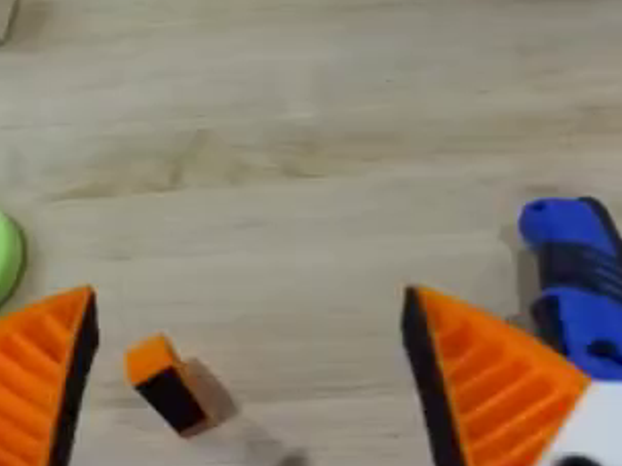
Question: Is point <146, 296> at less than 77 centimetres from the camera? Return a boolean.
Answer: true

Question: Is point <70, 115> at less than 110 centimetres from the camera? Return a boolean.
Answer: true

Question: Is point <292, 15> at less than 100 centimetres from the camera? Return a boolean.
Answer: true

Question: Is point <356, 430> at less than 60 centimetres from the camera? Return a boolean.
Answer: true

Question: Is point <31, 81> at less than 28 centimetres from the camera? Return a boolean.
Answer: false

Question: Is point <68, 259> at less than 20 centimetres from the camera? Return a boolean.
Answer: false

